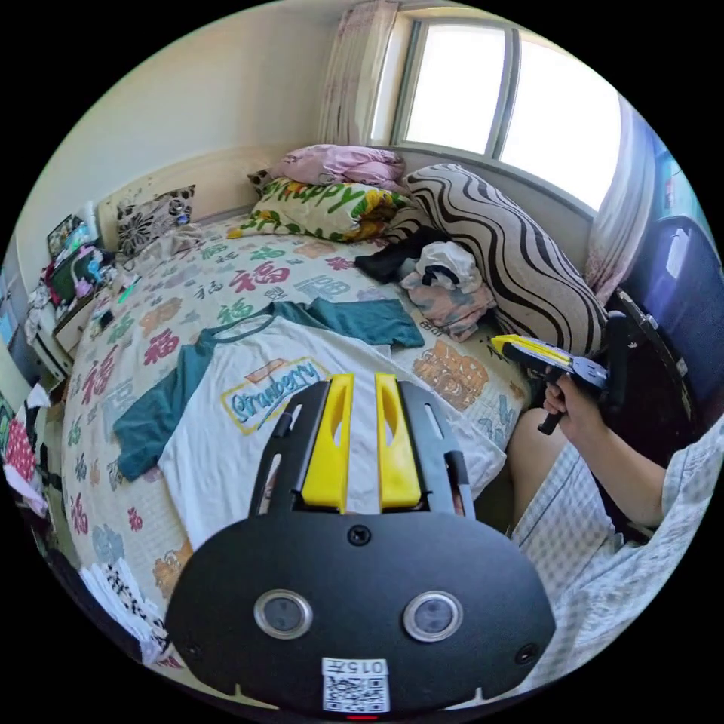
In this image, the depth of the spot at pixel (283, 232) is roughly 101 centimetres.
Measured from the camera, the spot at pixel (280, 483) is 6 centimetres away.
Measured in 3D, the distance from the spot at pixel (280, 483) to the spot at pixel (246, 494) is 33 centimetres.
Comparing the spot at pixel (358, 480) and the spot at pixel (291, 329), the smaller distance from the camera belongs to the spot at pixel (358, 480).
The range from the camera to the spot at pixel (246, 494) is 28 centimetres.
